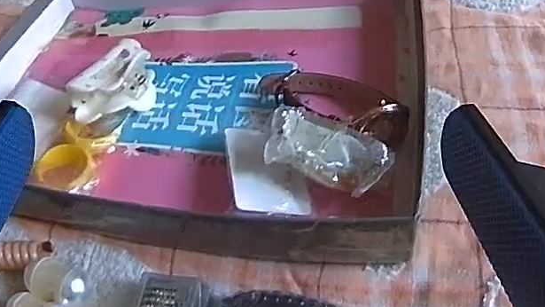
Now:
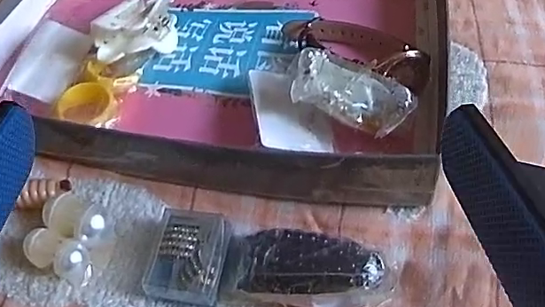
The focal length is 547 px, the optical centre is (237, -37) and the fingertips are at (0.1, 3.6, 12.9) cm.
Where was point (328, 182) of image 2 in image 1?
[304, 244]
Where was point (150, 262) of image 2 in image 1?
out of view
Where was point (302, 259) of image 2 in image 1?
out of view
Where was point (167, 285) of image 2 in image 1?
out of view
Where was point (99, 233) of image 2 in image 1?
[80, 296]
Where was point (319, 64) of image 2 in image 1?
[293, 123]
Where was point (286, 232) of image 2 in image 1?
[263, 295]
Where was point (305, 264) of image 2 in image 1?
out of view
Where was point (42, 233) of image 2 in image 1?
[23, 297]
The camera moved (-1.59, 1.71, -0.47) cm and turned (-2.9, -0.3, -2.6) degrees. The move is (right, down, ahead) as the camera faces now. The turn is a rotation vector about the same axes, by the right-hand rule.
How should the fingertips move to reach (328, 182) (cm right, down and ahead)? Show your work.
Same point in image 1: (304, 244)
Lens distortion: large, but it mostly cancels out here
With the camera's turn undone = (304, 244) rotated by (2.9, 0.3, 2.6) degrees = (293, 213)
Parallax in x = 293 − 328 = -35 px
Pixels from centre = 293 − 237 = 56 px
Depth = (focal length × move right − pixels from centre × move ahead) ÷ parallax = (547 × (-1.59) − 56 × (-0.47)) ÷ (-35) = (-869.73 − (-26.32)) ÷ (-35) = -843.41 ÷ (-35) = 24.1 cm
Right of the camera ≈ 4.3 cm
Down from the camera ≈ 10.3 cm
Offset = (right, down, depth) − fingertips = (4.3, 10.3, 24.1) − (0.1, 3.6, 12.9) = (4.2, 6.7, 11.2) cm
If I closed now, would that point be between the fingertips? no
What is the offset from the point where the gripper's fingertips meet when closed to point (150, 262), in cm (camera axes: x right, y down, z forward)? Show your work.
Same point in image 1: out of view, so can't triangulate
Depth ≈ 22.1 cm
Right of the camera ≈ -4.0 cm
Down from the camera ≈ 13.7 cm
Offset = (right, down, depth) − fingertips = (-4.0, 13.7, 22.1) − (0.1, 3.6, 12.9) = (-4.1, 10.1, 9.2) cm
If I closed now, would that point be between the fingertips? no
